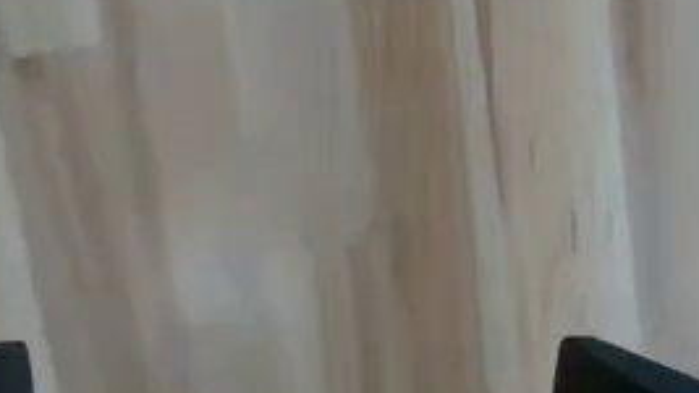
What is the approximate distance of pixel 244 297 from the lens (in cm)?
31.7

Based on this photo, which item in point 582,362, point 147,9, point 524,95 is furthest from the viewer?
point 524,95

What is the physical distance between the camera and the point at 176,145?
306 mm

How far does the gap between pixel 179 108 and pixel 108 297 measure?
7.6cm

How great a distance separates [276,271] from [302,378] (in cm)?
4.3

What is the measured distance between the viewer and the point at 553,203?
1.068 feet

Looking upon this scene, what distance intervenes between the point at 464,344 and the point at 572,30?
0.121 metres

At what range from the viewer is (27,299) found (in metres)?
0.307

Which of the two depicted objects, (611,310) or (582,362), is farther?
(611,310)

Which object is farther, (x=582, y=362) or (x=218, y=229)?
(x=218, y=229)

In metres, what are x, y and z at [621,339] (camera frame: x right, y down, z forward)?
(0.101, 0.054, 0.336)

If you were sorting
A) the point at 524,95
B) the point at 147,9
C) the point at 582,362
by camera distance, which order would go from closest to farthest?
the point at 582,362 < the point at 147,9 < the point at 524,95

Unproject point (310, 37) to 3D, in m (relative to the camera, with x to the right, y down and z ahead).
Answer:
(-0.015, -0.056, 0.307)

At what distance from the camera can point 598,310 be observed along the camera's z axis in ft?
1.093

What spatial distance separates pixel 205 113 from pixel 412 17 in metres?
0.081

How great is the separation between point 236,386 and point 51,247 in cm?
8.8

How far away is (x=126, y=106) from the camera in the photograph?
0.302 m

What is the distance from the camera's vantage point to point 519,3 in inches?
12.36

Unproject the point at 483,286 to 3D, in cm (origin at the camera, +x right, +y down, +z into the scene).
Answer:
(4.9, 3.4, 32.7)

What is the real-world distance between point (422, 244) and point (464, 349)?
0.144 ft

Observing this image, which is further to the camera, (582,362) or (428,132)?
(428,132)

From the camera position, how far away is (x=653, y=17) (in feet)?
1.050

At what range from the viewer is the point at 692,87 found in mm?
325
